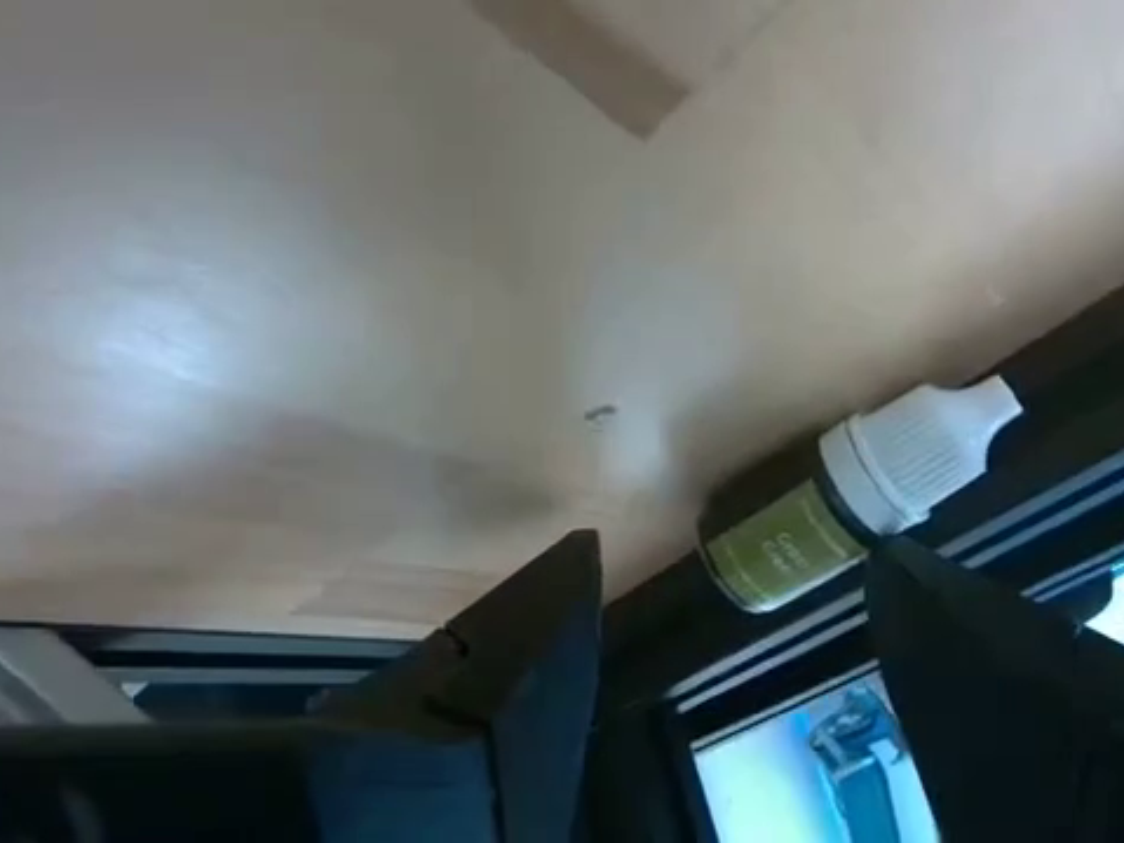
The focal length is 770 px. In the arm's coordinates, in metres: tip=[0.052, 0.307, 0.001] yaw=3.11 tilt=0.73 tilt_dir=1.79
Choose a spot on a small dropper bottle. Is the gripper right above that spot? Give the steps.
Small dropper bottle: at (848, 508)
Where the gripper would land: (732, 544)
Error right in the picture: about 0.016 m
Error up in the picture: about 0.008 m
Picture right, in the arm's axes = (cos(yaw), sin(yaw)) = (cos(3.11), sin(3.11)) = (-1.000, 0.032)
Picture up, in the arm's axes = (-sin(yaw), cos(yaw)) = (-0.032, -1.000)
Move = error right * picture right + error up * picture up = 0.016 * (-1.000, 0.032) + 0.008 * (-0.032, -1.000) = (-0.016, -0.007) m
New position = tip + move = (0.052, 0.307) + (-0.016, -0.007) = (0.036, 0.300) m
Distance to move = sqrt((-0.016)^2 + (-0.007)^2) = 0.017 m
Lined up (within 0.02 m)? 0.017 < 0.02, so yes
